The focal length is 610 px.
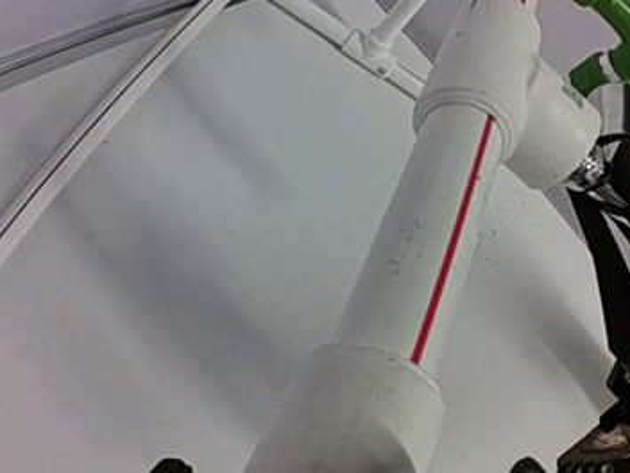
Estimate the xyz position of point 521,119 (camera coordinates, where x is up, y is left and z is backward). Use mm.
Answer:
(36, -65, -181)

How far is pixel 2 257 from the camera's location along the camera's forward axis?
46.0 cm

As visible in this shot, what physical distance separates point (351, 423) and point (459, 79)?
110 mm

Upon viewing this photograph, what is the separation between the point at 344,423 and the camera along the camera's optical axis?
11.0cm

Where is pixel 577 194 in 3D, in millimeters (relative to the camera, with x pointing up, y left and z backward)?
(15, -100, -219)

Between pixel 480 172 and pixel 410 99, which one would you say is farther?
pixel 410 99

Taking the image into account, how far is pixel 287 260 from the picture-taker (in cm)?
58.3

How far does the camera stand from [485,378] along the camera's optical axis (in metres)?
0.623

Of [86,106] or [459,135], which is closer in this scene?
[459,135]

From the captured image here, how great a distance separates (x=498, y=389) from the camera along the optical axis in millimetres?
623

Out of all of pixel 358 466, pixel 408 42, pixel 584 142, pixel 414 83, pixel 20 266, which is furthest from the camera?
pixel 408 42

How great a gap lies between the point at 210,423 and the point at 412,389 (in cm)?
40.0

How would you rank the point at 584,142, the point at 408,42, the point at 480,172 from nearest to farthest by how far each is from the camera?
the point at 480,172, the point at 584,142, the point at 408,42

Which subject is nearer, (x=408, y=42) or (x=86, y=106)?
(x=86, y=106)

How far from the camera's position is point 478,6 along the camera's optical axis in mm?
201

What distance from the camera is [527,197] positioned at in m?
0.780

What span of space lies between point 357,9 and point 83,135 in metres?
0.446

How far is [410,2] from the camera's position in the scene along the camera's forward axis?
2.137ft

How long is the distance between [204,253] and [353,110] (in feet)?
0.884

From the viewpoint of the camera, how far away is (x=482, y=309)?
66.3cm

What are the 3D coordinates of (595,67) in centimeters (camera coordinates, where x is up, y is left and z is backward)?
(9.3, -15.8, -30.9)

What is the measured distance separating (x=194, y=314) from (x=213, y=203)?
0.370 feet

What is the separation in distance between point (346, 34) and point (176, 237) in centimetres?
34.7
